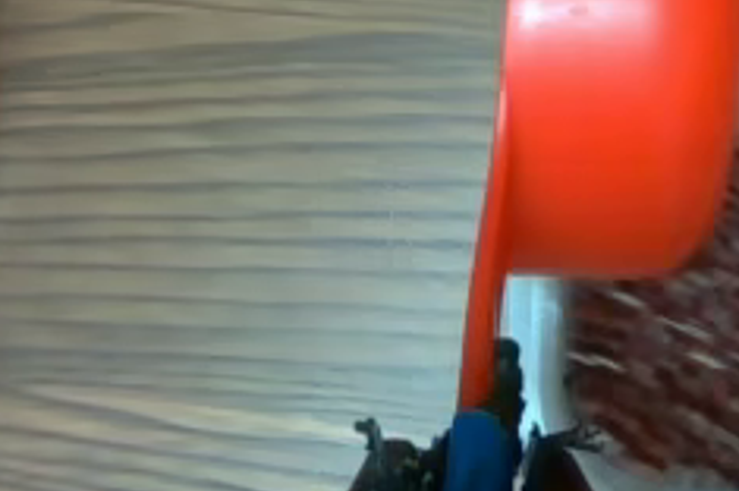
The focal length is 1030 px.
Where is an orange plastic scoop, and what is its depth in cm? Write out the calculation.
Pixel: (621, 70)
Edges: (498, 118), (732, 149)
Size in pixels = √((732 − 498)² + (149 − 118)²) = 236 px
Actual size ≈ 2.9 cm
Distance = focal length × actual size / size in pixels = 1030 × 2.9 / 236 = 12.7 cm
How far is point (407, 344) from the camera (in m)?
0.299
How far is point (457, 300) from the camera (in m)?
0.302
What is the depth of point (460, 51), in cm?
32.1
